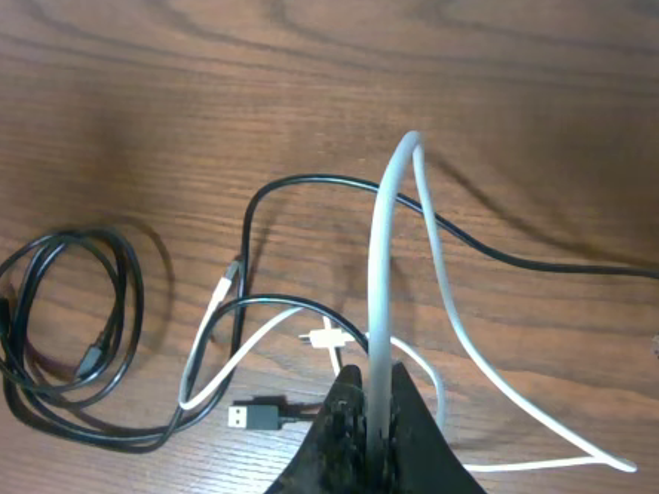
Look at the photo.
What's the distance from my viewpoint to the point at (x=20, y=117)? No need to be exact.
365 mm
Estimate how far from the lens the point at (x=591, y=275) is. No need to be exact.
269 mm
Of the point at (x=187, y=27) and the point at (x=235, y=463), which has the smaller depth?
the point at (x=235, y=463)
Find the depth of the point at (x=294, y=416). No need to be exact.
290 mm
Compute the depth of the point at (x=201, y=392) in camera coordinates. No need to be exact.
304 mm
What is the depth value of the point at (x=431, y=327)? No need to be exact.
283 mm
